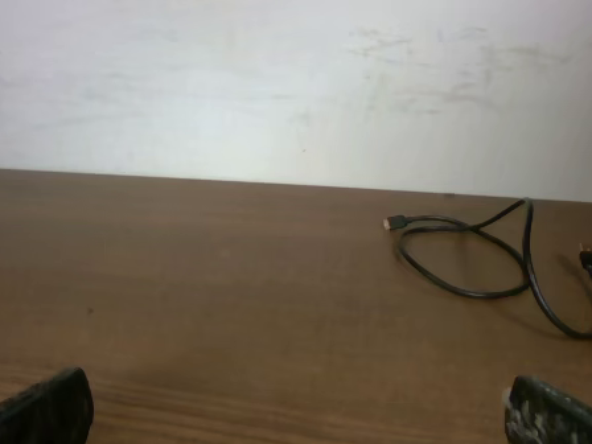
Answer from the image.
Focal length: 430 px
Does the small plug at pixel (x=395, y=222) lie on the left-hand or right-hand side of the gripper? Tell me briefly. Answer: Going by the photo, right.
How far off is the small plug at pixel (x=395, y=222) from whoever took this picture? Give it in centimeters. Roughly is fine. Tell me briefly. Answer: Roughly 52 cm.
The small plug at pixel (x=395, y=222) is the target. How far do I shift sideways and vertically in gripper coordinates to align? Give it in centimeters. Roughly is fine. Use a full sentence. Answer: It's 11 cm right and 13 cm down in the gripper's frame.
